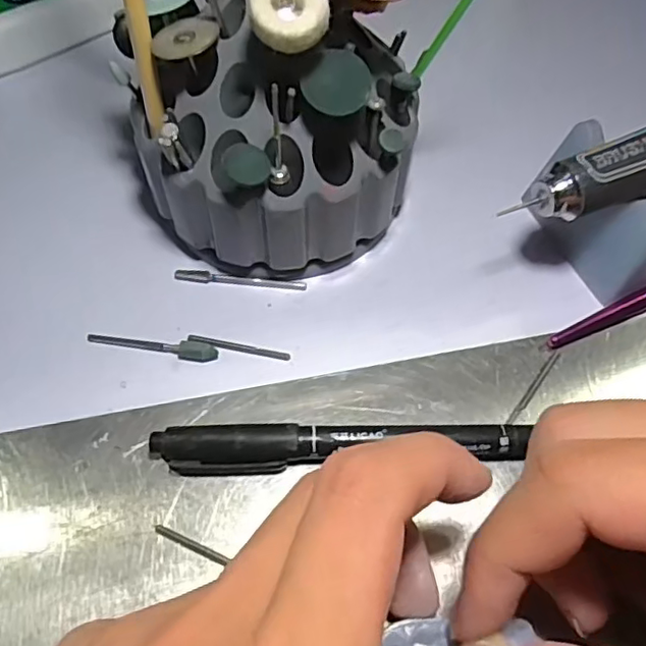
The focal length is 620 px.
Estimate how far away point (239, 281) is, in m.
0.233
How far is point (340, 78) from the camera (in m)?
0.182
